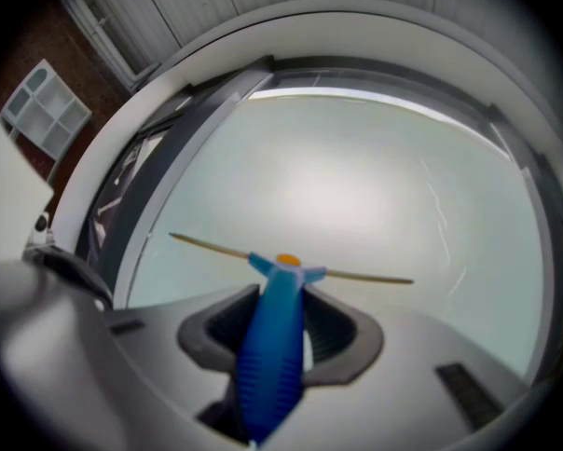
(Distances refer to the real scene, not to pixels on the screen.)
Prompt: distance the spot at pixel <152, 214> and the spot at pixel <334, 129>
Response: 25.1in

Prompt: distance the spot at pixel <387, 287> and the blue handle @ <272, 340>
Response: 9.3in

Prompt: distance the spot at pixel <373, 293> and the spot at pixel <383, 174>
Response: 9.9in

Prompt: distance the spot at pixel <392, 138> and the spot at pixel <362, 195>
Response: 9.4in

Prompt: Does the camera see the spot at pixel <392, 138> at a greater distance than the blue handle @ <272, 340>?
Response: yes

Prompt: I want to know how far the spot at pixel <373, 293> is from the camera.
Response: 7.9in

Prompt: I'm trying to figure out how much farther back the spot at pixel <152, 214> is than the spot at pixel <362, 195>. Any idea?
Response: 4.2in

